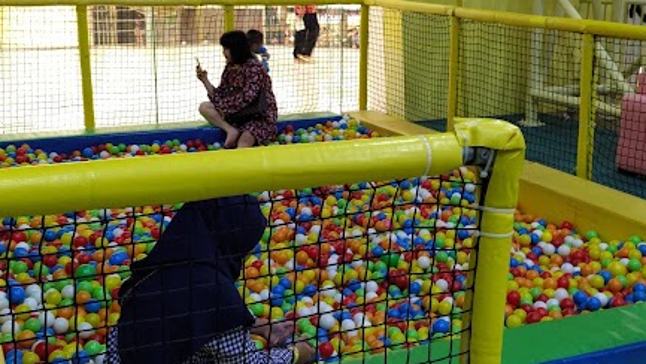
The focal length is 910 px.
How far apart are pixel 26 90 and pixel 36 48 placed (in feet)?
1.21

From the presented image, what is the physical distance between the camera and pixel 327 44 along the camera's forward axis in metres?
8.75

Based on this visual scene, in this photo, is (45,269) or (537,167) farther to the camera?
(537,167)

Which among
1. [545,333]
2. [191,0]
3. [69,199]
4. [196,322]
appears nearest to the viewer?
[69,199]

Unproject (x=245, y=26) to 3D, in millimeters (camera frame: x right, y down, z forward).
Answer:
(-706, -1427, 8388)

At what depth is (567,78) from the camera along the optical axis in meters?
8.39

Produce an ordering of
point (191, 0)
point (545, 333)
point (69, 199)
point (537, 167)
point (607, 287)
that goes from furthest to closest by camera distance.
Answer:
point (191, 0) → point (537, 167) → point (607, 287) → point (545, 333) → point (69, 199)

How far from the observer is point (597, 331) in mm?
2984

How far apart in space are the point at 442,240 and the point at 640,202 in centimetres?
107

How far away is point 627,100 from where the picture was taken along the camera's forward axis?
6.57 m

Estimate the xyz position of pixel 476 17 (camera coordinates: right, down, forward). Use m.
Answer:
(0.99, -1.06, 5.82)

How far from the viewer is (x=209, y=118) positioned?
645cm

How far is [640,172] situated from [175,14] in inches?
166

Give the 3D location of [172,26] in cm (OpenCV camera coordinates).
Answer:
(-132, -137, 810)

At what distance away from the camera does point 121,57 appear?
316 inches

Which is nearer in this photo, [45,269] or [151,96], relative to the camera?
[45,269]

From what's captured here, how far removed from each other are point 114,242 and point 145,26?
3826mm

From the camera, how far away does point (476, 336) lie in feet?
6.34

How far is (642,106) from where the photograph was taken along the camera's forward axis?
21.0ft

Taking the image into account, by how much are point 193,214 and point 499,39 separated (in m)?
6.93

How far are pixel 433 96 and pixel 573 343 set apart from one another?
5.47 m

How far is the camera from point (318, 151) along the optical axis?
1696 mm

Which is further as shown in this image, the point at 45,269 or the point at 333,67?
the point at 333,67
